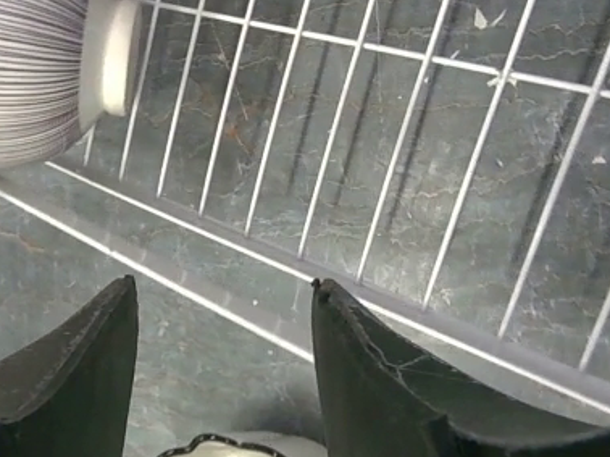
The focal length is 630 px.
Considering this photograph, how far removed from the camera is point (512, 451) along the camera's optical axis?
0.046 m

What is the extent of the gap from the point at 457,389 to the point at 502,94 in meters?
0.192

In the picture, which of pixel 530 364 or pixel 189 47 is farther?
pixel 189 47

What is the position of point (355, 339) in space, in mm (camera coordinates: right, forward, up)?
(8, 104, -18)

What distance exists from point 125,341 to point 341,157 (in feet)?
0.611

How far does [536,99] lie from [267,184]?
0.413ft

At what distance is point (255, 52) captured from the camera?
12.13 inches

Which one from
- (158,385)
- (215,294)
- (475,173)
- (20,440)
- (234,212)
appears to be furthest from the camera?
(158,385)

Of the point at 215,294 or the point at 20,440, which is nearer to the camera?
the point at 20,440

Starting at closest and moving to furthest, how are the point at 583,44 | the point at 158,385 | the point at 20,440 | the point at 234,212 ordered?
the point at 20,440, the point at 583,44, the point at 234,212, the point at 158,385

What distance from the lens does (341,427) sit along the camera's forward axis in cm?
10.7

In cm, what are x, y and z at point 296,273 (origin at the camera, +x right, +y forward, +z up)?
(-0.5, 30.1, -2.1)

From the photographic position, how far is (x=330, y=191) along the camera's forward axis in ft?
0.965

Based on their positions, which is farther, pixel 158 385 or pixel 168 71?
pixel 158 385

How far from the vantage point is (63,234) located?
0.391 metres

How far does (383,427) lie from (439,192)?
0.199 metres

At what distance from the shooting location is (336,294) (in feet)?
0.428

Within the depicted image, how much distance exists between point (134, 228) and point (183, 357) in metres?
0.079

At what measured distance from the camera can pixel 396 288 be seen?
282 mm

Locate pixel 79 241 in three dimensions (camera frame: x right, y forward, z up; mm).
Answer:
(-142, 383, -8)

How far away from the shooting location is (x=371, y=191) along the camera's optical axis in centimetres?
28.4

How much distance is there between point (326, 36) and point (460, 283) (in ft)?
0.400

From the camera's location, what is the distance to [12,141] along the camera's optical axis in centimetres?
22.1
